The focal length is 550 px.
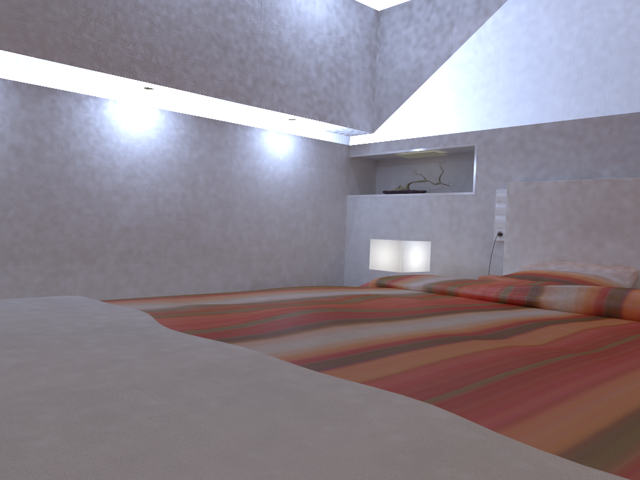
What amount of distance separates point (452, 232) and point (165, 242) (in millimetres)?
1661

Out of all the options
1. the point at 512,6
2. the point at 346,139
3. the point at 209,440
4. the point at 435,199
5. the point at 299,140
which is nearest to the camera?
the point at 209,440

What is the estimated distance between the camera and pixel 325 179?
381 centimetres

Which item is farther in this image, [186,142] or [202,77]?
[186,142]

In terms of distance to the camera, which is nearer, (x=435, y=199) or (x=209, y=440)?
(x=209, y=440)

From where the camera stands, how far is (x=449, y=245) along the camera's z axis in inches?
131

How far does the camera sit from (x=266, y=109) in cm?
317

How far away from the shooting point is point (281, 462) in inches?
17.8

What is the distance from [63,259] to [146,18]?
4.01ft

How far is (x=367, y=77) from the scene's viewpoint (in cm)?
373

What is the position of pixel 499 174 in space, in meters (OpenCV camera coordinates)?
(1.00, -0.37, 3.11)

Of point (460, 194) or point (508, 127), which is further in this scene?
point (460, 194)

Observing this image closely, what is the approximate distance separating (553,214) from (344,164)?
1.58m

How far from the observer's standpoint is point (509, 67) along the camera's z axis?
10.1ft

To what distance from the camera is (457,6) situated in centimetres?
332

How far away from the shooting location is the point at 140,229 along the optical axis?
291 cm

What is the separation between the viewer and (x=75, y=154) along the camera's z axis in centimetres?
267

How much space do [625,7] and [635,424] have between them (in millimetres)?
2646

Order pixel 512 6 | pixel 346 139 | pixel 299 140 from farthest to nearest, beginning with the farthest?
pixel 346 139 → pixel 299 140 → pixel 512 6

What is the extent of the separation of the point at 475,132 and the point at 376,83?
2.89ft

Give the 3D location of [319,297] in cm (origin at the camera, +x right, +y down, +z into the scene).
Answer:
(0, 18, 170)

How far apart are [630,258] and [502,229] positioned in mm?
700

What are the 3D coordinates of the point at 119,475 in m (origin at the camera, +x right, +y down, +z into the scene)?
(-0.15, 0.18, 0.42)
